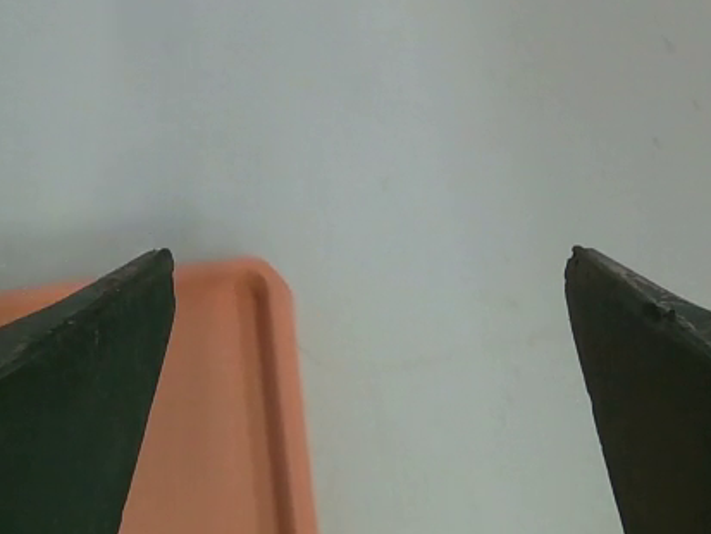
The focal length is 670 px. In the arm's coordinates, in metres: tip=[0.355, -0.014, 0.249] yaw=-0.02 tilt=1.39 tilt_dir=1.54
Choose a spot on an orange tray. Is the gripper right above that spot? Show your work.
Orange tray: at (221, 502)
Going straight down, the gripper lands at: (350, 432)
Error right in the image ≈ -0.061 m
Error up in the image ≈ -0.034 m
Image right, in the arm's axes = (cos(yaw), sin(yaw)) = (cos(-0.02), sin(-0.02)) = (1.000, -0.020)
Image up, in the arm's axes = (-sin(yaw), cos(yaw)) = (0.020, 1.000)
Move = error right × image right + error up × image up = -0.061 × (1.000, -0.020) + (-0.034) × (0.020, 1.000) = (-0.062, -0.033) m
New position = tip + move = (0.355, -0.014) + (-0.062, -0.033) = (0.293, -0.047) m
Distance to move = √((-0.062)² + (-0.033)²) = 0.070 m
Lined up (within 0.02 m)? 0.070 ≥ 0.02, so no
